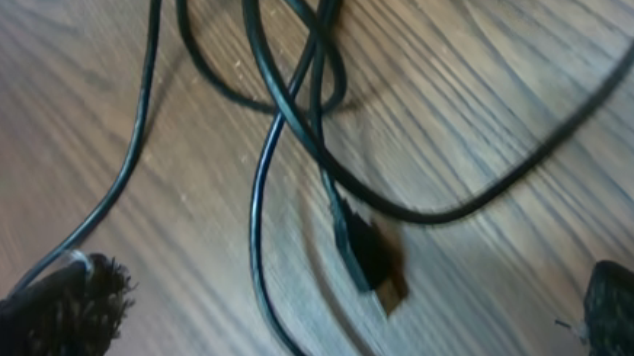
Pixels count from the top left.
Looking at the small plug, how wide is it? 20mm
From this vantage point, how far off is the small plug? 184mm
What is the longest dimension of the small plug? 46mm
